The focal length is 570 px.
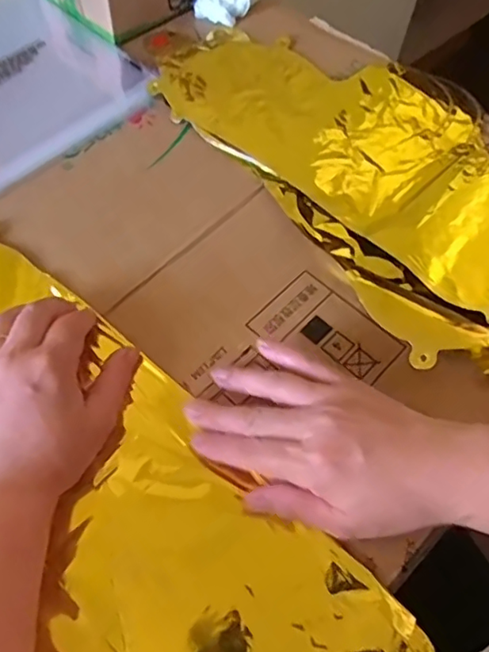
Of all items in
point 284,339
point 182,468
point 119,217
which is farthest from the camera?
point 119,217

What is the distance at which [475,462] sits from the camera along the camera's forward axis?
296 mm

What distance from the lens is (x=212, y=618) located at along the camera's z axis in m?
0.309

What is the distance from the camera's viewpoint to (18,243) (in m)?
0.418

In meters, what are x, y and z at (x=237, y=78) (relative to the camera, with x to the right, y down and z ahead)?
(-0.007, -0.221, 0.511)

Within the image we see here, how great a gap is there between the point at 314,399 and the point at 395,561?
0.101 metres

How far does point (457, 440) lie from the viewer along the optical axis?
302mm

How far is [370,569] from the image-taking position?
0.322m

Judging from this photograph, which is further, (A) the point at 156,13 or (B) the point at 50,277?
(A) the point at 156,13

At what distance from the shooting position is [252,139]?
18.74 inches

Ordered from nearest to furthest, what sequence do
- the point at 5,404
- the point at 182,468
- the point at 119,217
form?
the point at 5,404, the point at 182,468, the point at 119,217

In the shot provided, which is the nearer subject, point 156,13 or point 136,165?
point 136,165

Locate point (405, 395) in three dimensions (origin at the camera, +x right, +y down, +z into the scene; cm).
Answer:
(10.7, 4.6, 38.6)

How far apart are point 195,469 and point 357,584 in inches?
4.30

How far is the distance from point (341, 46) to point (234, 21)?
110 millimetres

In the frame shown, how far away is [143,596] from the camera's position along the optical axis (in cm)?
31.1

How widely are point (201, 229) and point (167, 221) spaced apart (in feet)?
0.092

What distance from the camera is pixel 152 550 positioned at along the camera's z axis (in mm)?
321

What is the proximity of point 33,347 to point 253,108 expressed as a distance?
29.3 centimetres

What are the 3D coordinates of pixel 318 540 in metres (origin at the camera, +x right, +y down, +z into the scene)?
(0.041, 0.120, 0.321)

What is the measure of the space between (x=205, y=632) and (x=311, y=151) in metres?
0.354

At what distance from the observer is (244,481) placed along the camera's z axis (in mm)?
340

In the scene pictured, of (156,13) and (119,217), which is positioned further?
(156,13)
